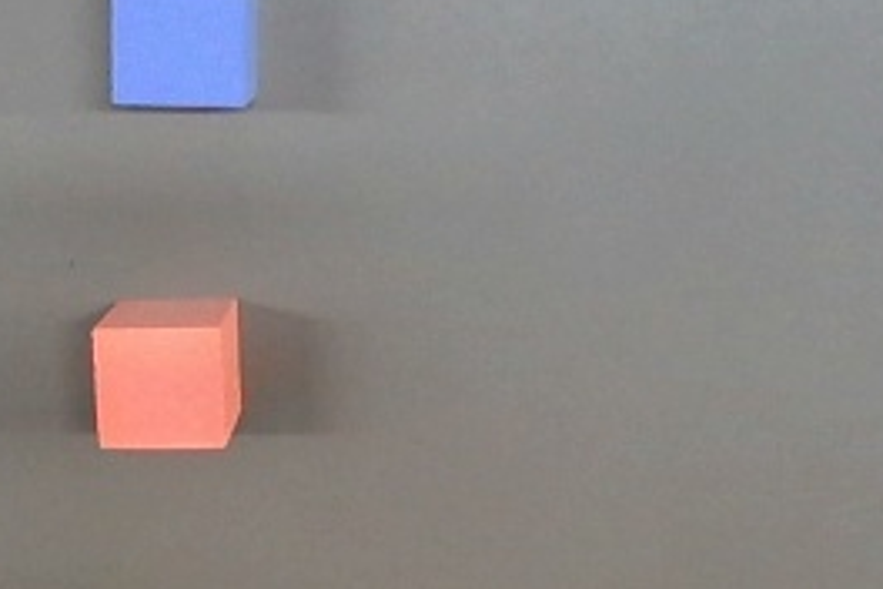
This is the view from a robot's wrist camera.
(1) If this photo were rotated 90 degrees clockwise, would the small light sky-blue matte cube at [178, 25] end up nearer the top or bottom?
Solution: top
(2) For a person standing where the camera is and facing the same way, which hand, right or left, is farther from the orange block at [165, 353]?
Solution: right
